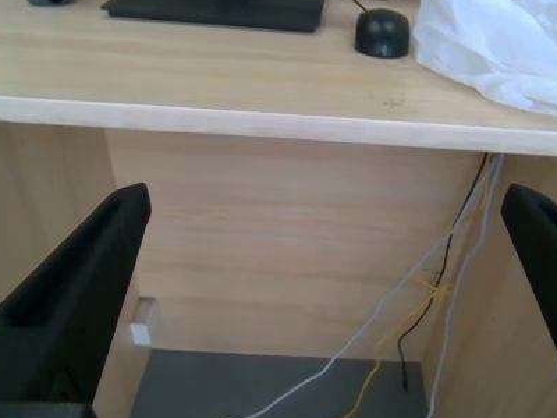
Has the point at (442, 50) got more than 200 mm of space between it and the camera? Reply YES or NO.
YES

Please report the distance between the lens and the point at (347, 403).
Measured from the camera, the point at (347, 403) is 1089 mm away.

What is the distance between the camera and the point at (437, 322)?
The distance between the lens and the point at (437, 322) is 1052 mm.

Between the point at (4, 117) and the point at (396, 213), which is further from where the shot was taken?
Out of the point at (396, 213) and the point at (4, 117), the one further from the camera is the point at (396, 213).

i need the depth for the point at (105, 397)
The camera sees the point at (105, 397) at a depth of 930 mm.

How far from the point at (105, 397) is the point at (73, 318)?
The real-world distance between the point at (73, 318) and the point at (105, 397) is approximately 974 mm.

